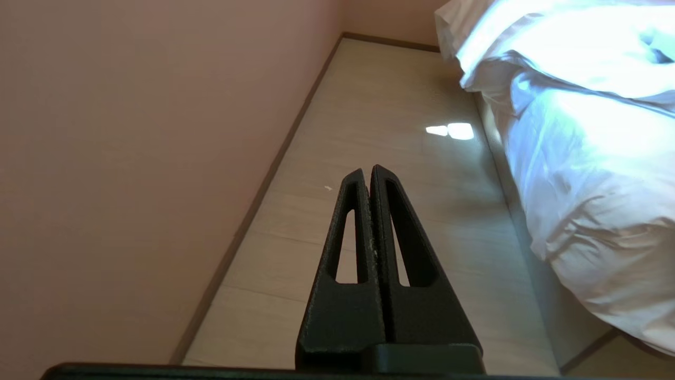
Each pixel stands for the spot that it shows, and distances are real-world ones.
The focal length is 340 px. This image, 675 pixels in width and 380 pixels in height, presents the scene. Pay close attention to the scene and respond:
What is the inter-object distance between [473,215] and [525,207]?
47.9 cm

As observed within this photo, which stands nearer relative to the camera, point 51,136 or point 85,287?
point 51,136

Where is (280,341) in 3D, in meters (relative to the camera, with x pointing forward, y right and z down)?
(0.826, -0.143, 0.354)

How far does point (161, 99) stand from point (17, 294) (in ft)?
1.066

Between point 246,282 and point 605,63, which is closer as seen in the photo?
point 605,63

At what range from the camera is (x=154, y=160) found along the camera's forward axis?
1.831 ft

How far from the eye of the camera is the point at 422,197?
1278mm

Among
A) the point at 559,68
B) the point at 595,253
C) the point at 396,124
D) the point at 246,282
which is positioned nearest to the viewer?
the point at 595,253

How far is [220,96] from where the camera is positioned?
2.477 ft

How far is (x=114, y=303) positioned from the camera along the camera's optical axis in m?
0.518

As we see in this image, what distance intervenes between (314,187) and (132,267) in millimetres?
751

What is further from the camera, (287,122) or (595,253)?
(287,122)

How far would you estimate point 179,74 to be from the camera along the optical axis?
584 mm

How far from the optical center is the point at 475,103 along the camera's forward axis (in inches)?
75.74

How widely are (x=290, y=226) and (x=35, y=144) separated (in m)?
0.773

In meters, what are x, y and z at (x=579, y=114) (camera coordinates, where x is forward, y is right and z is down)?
(0.632, 0.443, -0.146)

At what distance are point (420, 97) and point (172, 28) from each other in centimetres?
157.4

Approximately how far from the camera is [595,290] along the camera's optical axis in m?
0.574

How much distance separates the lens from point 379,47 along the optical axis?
243.7 cm

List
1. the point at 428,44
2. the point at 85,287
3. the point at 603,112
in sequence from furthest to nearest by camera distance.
the point at 428,44
the point at 603,112
the point at 85,287

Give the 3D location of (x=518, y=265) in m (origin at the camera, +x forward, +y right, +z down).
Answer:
(1.079, 0.560, 0.225)

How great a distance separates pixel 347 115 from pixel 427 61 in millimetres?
1030

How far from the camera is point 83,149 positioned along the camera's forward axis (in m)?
0.415
